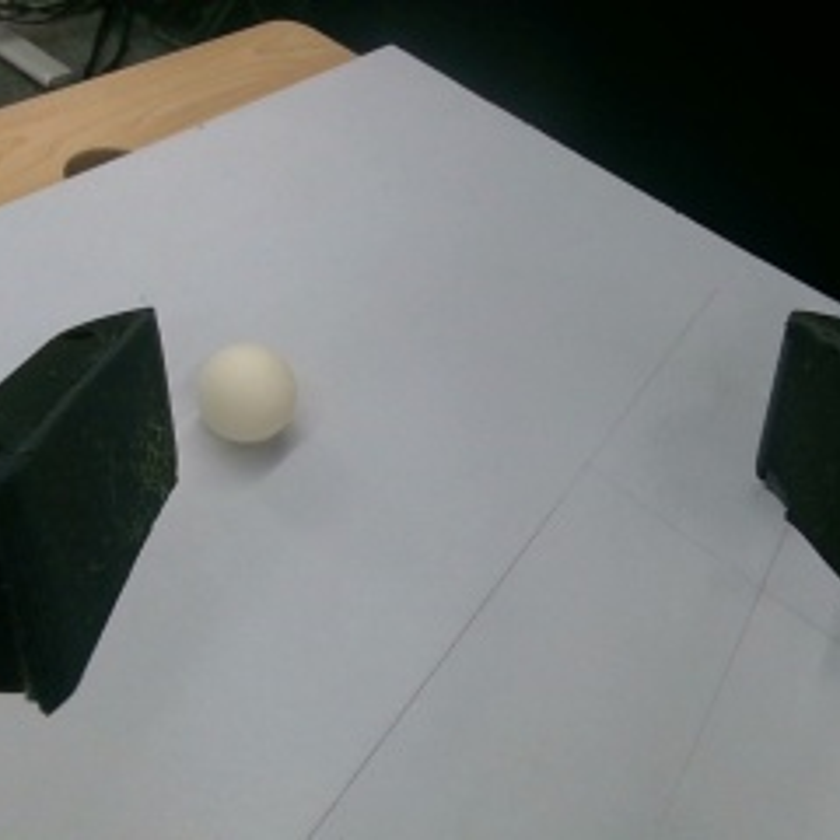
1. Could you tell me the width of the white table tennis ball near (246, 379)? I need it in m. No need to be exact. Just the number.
0.04
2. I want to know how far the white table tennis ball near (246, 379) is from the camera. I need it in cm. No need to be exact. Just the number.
29
